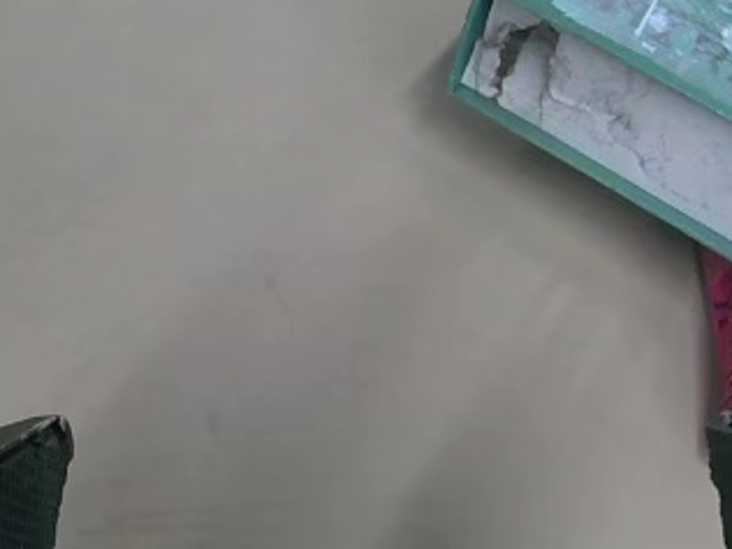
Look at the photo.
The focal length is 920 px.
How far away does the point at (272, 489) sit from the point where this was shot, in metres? 0.171 metres or so.
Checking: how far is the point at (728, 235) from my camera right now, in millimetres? Somewhere near 219 millimetres.
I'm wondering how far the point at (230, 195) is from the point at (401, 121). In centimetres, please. About 5.5 centimetres.
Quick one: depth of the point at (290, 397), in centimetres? Approximately 18.6 centimetres.
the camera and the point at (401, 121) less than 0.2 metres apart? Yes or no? no
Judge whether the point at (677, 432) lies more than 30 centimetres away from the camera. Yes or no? no
